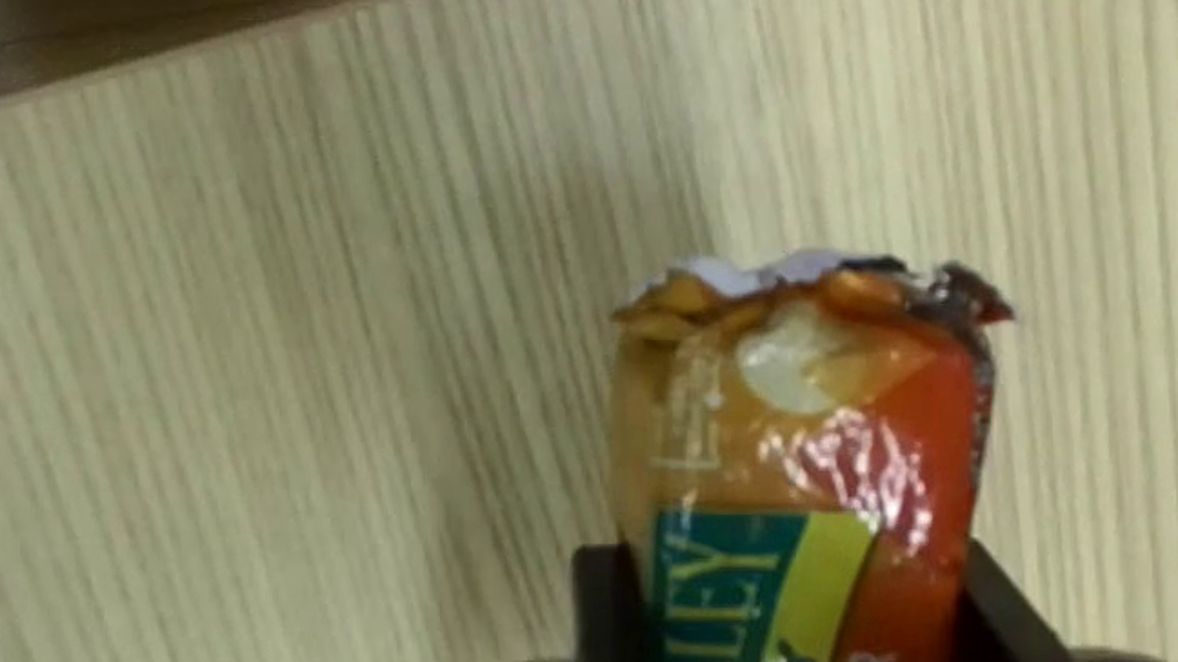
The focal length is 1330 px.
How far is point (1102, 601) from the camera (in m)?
0.253
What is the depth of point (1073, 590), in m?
0.252
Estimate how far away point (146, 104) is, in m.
0.205
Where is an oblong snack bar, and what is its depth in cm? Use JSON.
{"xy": [806, 375], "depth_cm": 14.2}
